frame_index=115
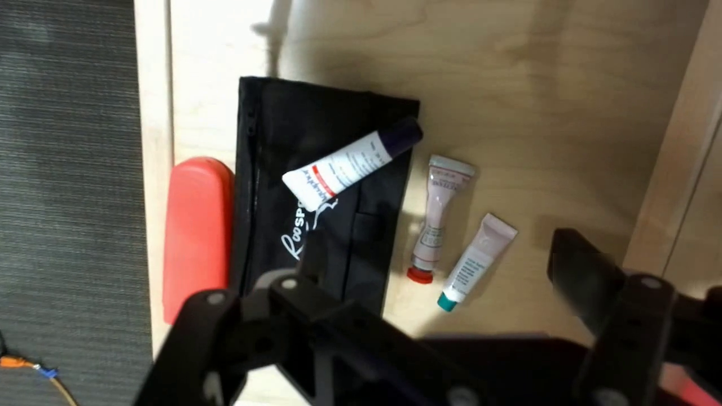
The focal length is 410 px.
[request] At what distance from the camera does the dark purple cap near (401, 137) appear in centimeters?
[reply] 22.4 centimeters.
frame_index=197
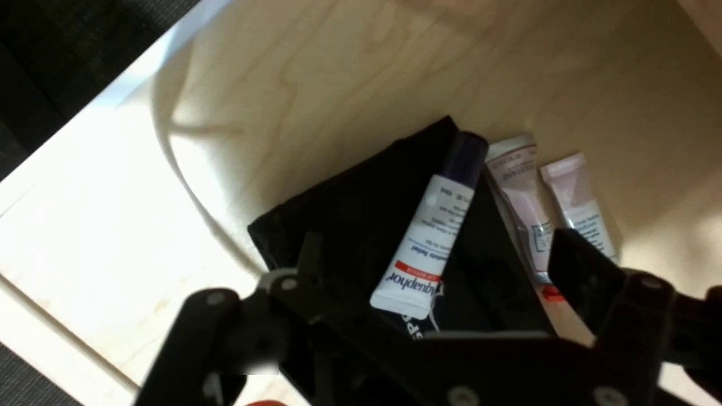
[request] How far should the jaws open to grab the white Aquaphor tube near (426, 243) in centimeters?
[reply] 2.0 centimeters.
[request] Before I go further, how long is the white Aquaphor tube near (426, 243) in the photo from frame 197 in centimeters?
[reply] 8.5 centimeters.
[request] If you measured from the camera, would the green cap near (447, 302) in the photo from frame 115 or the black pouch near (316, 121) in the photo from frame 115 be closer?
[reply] The black pouch.
